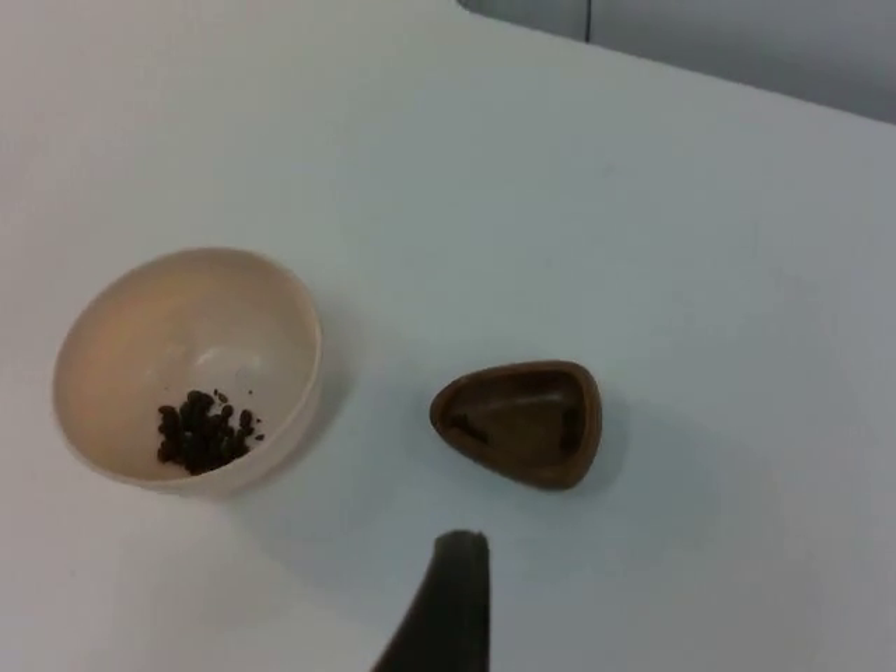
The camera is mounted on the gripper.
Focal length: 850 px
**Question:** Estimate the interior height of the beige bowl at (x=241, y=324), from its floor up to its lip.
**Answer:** approx. 0.07 m

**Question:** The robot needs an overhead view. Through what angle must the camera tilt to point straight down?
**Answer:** approx. 33 deg

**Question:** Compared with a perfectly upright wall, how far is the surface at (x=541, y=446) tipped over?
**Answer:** approx. 71 deg

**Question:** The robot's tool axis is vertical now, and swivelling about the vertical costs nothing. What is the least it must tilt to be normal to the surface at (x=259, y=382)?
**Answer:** approx. 4 deg

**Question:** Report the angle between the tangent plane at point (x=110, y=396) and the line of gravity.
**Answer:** approx. 21 deg

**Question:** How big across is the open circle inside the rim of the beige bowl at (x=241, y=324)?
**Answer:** approx. 0.14 m

